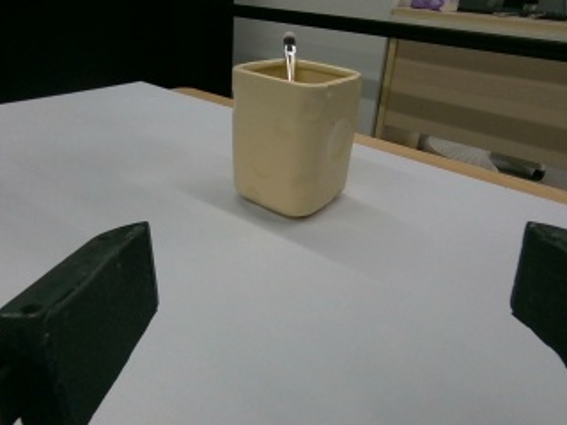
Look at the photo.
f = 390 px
The width of the cup at pixel (295, 115) is 3.7 in.
Along the camera's viewing axis, the cup at pixel (295, 115) is 10.4 in out.
